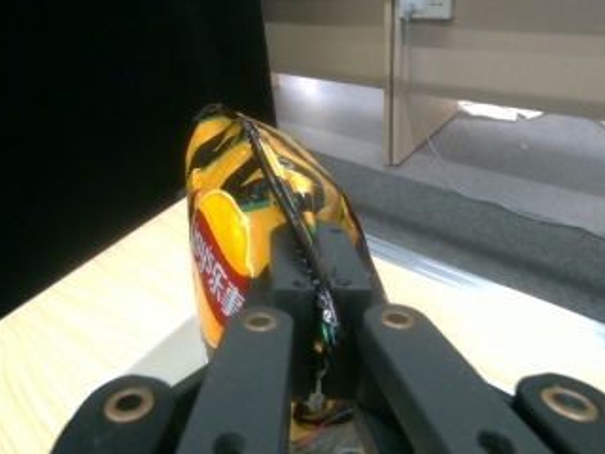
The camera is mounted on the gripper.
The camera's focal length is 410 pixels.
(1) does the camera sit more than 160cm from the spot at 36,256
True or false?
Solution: False.
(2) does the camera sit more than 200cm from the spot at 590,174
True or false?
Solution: False.
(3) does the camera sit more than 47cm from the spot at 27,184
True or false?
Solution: True.
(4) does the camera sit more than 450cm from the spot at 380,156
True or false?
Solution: False.
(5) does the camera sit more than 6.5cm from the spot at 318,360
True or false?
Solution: True.
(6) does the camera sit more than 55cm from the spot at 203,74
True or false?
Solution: True.
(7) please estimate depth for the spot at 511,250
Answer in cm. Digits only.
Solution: 133
